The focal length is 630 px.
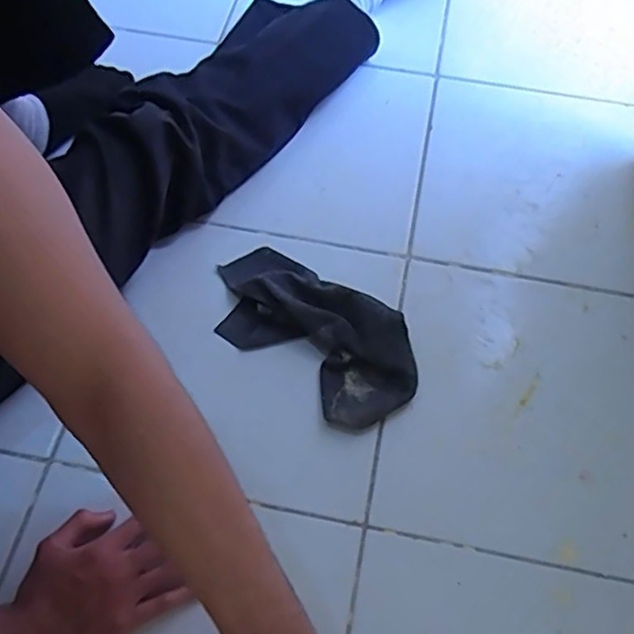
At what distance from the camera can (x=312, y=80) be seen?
0.870 m

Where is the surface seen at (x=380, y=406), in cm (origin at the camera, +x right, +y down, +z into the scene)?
(6.1, 8.5, 60.0)

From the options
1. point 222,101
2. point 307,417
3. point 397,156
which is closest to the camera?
point 307,417

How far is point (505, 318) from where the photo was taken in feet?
2.192

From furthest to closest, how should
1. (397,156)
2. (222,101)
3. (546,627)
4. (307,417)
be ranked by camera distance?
1. (397,156)
2. (222,101)
3. (307,417)
4. (546,627)

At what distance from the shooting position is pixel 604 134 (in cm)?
79.9

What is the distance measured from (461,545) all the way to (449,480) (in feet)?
0.195

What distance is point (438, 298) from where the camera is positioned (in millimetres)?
682

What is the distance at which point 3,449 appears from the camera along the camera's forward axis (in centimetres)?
58.7

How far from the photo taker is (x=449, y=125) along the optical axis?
81.6 cm

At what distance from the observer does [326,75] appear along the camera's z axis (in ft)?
2.834

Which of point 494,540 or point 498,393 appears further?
point 498,393

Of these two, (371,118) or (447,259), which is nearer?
(447,259)

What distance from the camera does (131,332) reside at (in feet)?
1.214

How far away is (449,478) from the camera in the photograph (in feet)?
1.919

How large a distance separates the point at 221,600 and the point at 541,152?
633 millimetres

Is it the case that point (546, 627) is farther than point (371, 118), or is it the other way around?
point (371, 118)

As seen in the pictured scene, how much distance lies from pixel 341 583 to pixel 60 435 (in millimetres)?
293

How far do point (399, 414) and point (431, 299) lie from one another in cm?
14.1

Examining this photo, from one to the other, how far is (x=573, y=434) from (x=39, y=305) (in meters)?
0.494

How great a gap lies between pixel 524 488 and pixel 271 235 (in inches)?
14.63

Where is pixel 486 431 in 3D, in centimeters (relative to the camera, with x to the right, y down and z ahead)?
(16.5, 11.1, 60.9)

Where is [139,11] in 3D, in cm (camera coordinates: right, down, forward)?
(-30.0, -51.6, 108.3)
